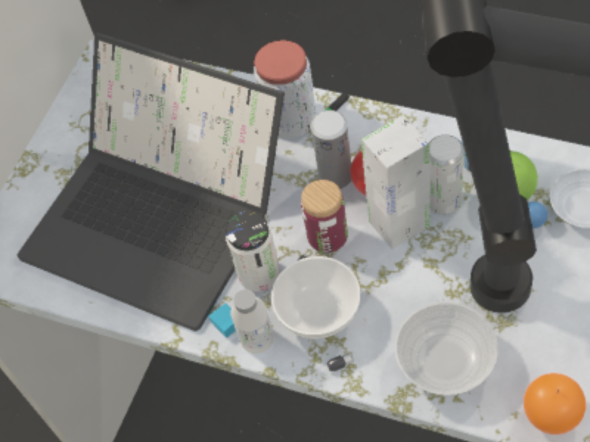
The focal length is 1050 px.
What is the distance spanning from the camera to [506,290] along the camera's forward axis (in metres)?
1.444

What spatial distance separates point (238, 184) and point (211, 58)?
4.635 feet

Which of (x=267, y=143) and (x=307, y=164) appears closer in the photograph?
(x=267, y=143)

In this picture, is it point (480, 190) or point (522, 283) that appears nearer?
point (480, 190)

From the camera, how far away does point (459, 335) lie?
1444 mm

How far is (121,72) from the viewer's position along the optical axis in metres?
1.605

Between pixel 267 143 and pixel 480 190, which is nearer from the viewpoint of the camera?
pixel 480 190

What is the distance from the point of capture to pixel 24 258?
5.222 feet

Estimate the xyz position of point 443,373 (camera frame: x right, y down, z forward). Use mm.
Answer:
(203, 209, 1420)

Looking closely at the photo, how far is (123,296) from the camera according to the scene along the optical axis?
5.036ft

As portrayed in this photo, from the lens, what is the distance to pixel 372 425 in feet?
7.514

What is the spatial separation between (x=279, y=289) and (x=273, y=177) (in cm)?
22.5

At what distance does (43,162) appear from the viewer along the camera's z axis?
1704 millimetres

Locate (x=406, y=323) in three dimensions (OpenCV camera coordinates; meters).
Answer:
(0.152, 0.140, 1.426)

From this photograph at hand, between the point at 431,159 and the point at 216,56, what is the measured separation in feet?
5.164

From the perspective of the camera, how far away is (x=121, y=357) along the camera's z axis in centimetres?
227.9

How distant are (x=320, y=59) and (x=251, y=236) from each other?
1537 millimetres
